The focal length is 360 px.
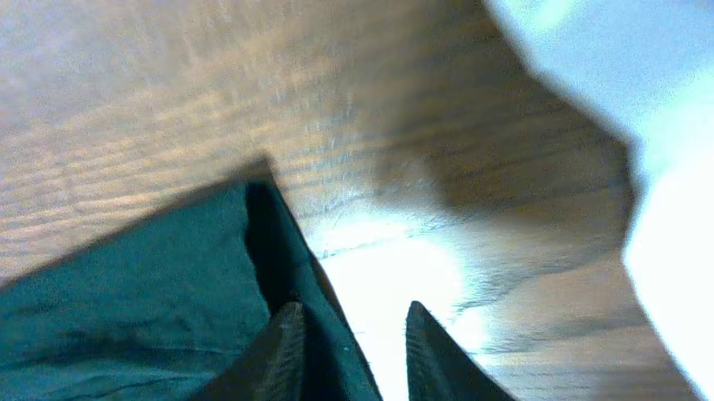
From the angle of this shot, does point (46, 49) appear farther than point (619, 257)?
Yes

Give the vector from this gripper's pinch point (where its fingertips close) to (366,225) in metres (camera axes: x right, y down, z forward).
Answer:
(0.005, -0.025, 0.038)

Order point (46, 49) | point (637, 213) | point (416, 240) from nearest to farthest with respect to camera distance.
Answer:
point (637, 213)
point (416, 240)
point (46, 49)

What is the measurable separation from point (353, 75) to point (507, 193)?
6.4 centimetres

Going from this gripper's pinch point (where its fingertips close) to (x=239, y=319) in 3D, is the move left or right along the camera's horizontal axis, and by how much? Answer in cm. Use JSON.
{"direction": "left", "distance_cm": 4.9}

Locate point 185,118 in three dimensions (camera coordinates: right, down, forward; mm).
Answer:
(-67, -32, 145)

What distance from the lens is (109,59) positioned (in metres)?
0.148

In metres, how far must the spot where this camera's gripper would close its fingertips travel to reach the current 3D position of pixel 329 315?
0.053

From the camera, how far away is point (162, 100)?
146 mm

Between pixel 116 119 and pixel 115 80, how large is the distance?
1.6 centimetres

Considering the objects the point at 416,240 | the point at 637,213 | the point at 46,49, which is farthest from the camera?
the point at 46,49

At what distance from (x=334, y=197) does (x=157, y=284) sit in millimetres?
98

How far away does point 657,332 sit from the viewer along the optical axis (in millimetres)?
113

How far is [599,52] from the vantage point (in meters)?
0.075

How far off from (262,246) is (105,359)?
0.386 feet

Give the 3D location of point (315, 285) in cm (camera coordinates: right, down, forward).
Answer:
(-1.5, 3.5, 14.4)

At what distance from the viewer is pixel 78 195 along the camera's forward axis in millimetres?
171

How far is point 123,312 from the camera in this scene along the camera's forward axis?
0.178 meters

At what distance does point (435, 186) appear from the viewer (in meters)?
0.122

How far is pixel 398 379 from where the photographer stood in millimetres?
144

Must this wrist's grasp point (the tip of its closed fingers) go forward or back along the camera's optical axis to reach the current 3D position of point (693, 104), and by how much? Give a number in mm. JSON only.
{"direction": "back", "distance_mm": 22}

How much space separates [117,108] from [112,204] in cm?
4.5

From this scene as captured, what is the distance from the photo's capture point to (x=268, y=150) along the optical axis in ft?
0.451

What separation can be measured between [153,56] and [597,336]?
191 millimetres

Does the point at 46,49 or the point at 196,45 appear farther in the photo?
the point at 46,49

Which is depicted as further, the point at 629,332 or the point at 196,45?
the point at 196,45

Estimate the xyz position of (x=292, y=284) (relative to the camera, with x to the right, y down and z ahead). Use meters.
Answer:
(-0.025, 0.035, 0.147)
